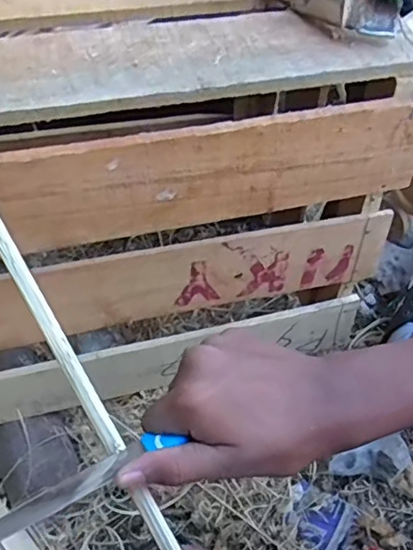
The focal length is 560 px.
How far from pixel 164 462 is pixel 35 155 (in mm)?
230

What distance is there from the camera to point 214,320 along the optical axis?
72.9 centimetres

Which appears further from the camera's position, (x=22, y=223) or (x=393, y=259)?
(x=393, y=259)

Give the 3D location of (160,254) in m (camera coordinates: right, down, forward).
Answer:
(-0.039, -0.015, 0.510)

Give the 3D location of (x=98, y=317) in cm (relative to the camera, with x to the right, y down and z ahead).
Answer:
(-10.0, 4.3, 54.6)

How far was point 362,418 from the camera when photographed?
287 mm

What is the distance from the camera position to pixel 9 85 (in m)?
0.407

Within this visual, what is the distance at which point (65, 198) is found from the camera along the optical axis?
0.426m

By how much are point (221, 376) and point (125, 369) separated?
312 mm

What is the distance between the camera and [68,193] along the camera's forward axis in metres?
0.425

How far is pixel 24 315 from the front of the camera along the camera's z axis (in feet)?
1.694

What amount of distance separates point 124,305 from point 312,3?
11.56 inches

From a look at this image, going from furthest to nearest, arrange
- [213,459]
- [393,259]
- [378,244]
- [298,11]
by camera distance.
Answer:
[393,259] > [378,244] > [298,11] > [213,459]

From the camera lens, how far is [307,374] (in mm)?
304

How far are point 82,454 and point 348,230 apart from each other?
0.379m

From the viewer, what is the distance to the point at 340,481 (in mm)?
637

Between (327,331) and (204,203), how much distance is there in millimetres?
257

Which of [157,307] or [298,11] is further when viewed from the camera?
[157,307]

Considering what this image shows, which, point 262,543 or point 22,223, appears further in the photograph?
point 262,543

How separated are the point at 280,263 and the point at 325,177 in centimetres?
10.5

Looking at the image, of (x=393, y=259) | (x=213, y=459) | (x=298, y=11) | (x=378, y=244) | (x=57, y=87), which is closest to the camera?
(x=213, y=459)

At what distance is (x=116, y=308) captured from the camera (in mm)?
542

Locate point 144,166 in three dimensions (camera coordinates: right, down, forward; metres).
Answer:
(-0.041, -0.074, 0.424)
